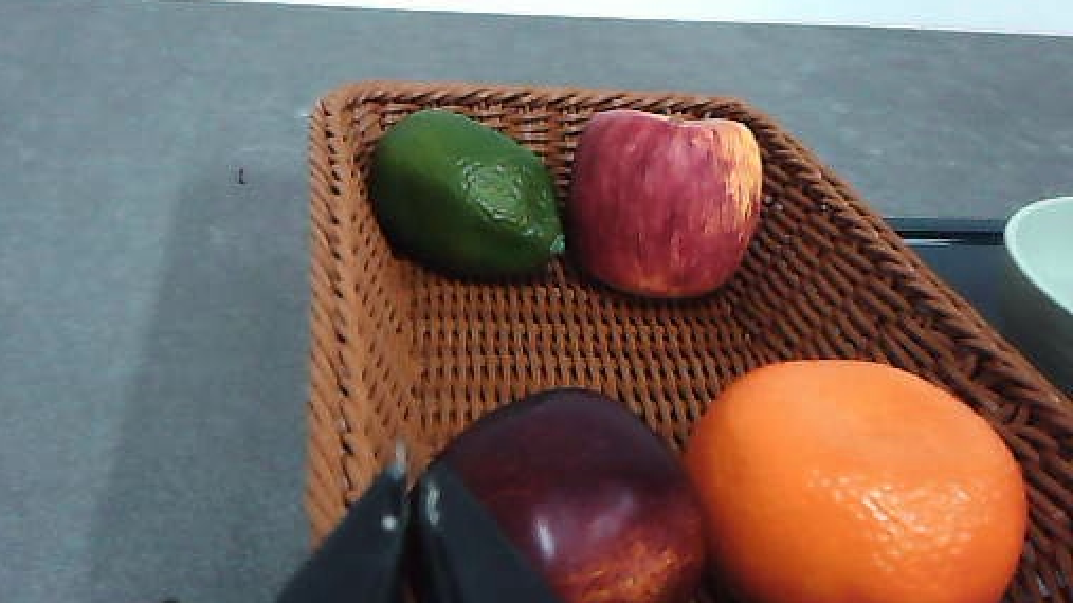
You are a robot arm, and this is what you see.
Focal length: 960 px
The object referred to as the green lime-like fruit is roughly eighty-one millimetres long.
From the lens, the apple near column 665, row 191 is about three hundred thirty-seven millimetres away.
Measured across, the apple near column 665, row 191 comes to sixty-eight millimetres.
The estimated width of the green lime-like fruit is fifty-eight millimetres.
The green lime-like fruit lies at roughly three hundred fifty-three millimetres from the camera.
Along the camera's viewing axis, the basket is three hundred forty millimetres out.
